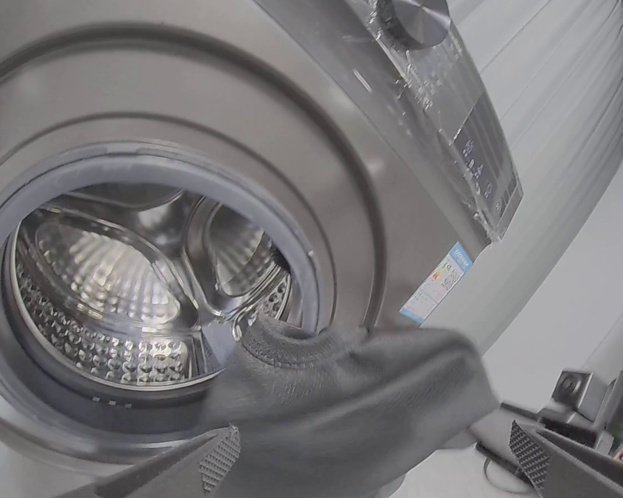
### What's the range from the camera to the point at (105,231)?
Approximately 439 millimetres

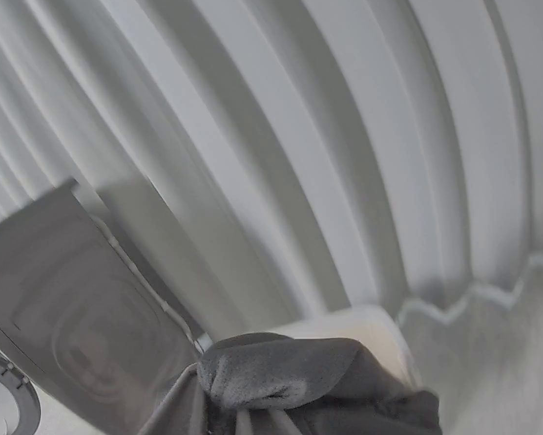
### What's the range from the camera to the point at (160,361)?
Approximately 618 millimetres

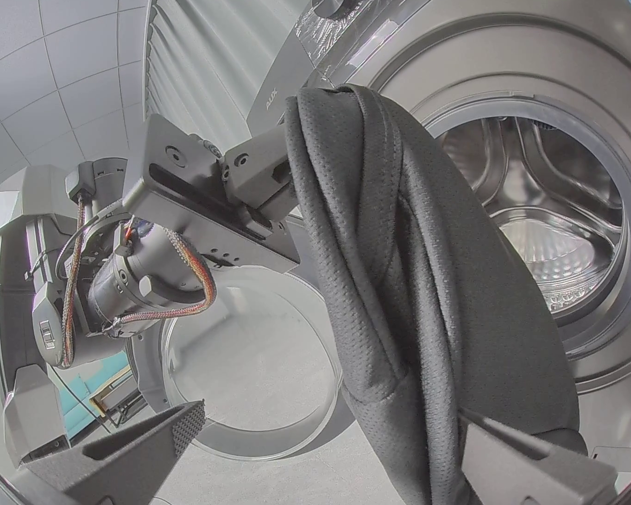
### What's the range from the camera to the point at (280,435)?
Approximately 338 millimetres

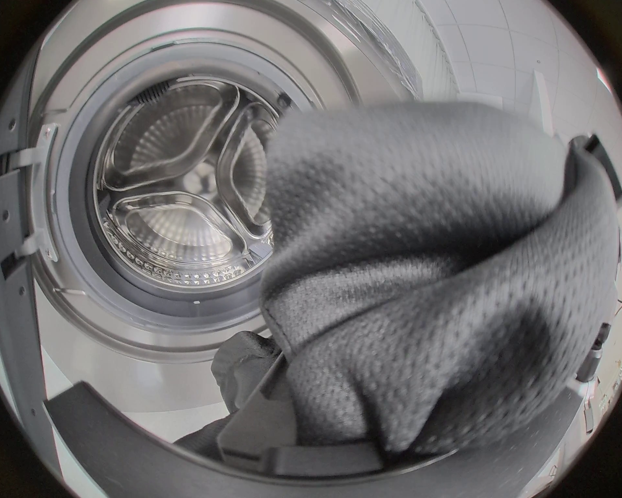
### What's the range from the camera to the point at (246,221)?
Approximately 475 millimetres

